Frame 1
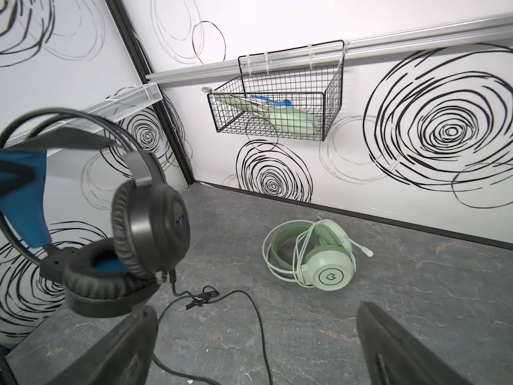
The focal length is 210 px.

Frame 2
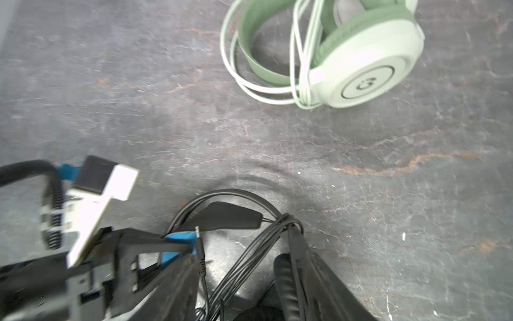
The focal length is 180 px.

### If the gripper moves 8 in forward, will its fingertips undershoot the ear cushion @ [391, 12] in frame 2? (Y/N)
N

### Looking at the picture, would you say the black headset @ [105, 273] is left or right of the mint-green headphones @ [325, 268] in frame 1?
left

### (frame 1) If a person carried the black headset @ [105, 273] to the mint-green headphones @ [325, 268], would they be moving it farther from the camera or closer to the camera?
farther

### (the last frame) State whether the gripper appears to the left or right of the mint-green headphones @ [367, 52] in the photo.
left

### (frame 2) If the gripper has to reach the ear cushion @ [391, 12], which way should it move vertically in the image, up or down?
up

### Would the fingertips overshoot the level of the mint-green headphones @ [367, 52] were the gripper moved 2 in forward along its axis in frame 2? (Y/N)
N

